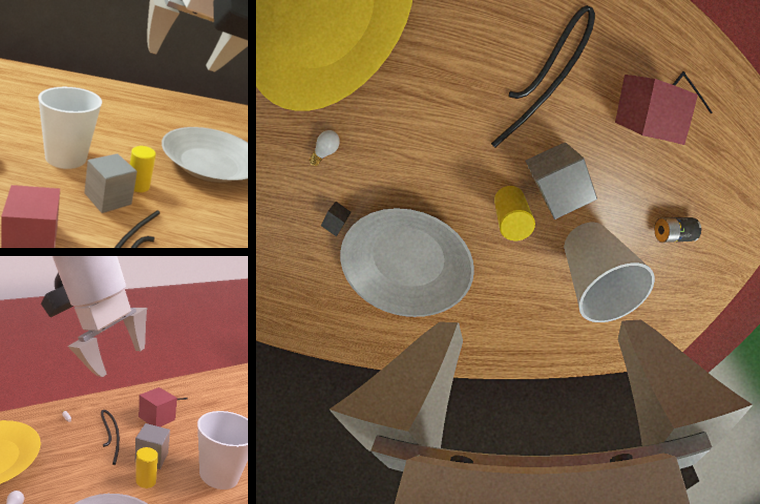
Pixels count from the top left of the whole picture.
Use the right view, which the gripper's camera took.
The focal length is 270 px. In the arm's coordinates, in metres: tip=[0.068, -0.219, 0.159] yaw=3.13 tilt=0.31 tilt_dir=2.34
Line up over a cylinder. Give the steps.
Cylinder: at (514, 213)
Spot straight below the gripper: (494, 164)
Gap right in the image ≈ 0.009 m
Gap up in the image ≈ -0.026 m
Image right, in the arm's axes = (cos(yaw), sin(yaw)) = (cos(3.13), sin(3.13)) = (-1.000, 0.012)
Image up, in the arm's axes = (-sin(yaw), cos(yaw)) = (-0.012, -1.000)
Move = gap right · image right + gap up · image up = 0.009 · (-1.000, 0.012) + (-0.026) · (-0.012, -1.000) = (-0.009, 0.026) m
New position = tip + move = (0.068, -0.219) + (-0.009, 0.026) = (0.059, -0.193) m
Length of the move = √((-0.009)² + 0.026²) = 0.028 m
Lined up before moving (within 0.02 m)? 0.028 ≥ 0.02, so no
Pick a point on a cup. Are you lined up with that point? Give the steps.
Cup: at (599, 259)
Spot straight below the gripper: (494, 164)
Gap right in the image ≈ 0.084 m
Gap up in the image ≈ -0.075 m
Image right, in the arm's axes = (cos(yaw), sin(yaw)) = (cos(3.13), sin(3.13)) = (-1.000, 0.012)
Image up, in the arm's axes = (-sin(yaw), cos(yaw)) = (-0.012, -1.000)
Move = gap right · image right + gap up · image up = 0.084 · (-1.000, 0.012) + (-0.075) · (-0.012, -1.000) = (-0.083, 0.076) m
New position = tip + move = (0.068, -0.219) + (-0.083, 0.076) = (-0.015, -0.143) m
Length of the move = √((-0.083)² + 0.076²) = 0.113 m
Lined up (within 0.02 m)? 0.113 ≥ 0.02, so no
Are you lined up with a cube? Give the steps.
Cube: at (335, 219)
Spot straight below the gripper: (494, 164)
Gap right in the image ≈ -0.165 m
Gap up in the image ≈ -0.018 m
Image right, in the arm's axes = (cos(yaw), sin(yaw)) = (cos(3.13), sin(3.13)) = (-1.000, 0.012)
Image up, in the arm's axes = (-sin(yaw), cos(yaw)) = (-0.012, -1.000)
Move = gap right · image right + gap up · image up = -0.165 · (-1.000, 0.012) + (-0.018) · (-0.012, -1.000) = (0.165, 0.016) m
New position = tip + move = (0.068, -0.219) + (0.165, 0.016) = (0.233, -0.203) m
Length of the move = √(0.165² + 0.016²) = 0.166 m
Lined up (within 0.02 m)? 0.166 ≥ 0.02, so no
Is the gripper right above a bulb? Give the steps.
Bulb: at (324, 146)
Spot straight below the gripper: (494, 164)
Gap right in the image ≈ -0.149 m
Gap up in the image ≈ 0.053 m
Image right, in the arm's axes = (cos(yaw), sin(yaw)) = (cos(3.13), sin(3.13)) = (-1.000, 0.012)
Image up, in the arm's axes = (-sin(yaw), cos(yaw)) = (-0.012, -1.000)
Move = gap right · image right + gap up · image up = -0.149 · (-1.000, 0.012) + 0.053 · (-0.012, -1.000) = (0.148, -0.055) m
New position = tip + move = (0.068, -0.219) + (0.148, -0.055) = (0.216, -0.274) m
Length of the move = √(0.148² + (-0.055)²) = 0.158 m
Lined up (within 0.02 m)? 0.158 ≥ 0.02, so no
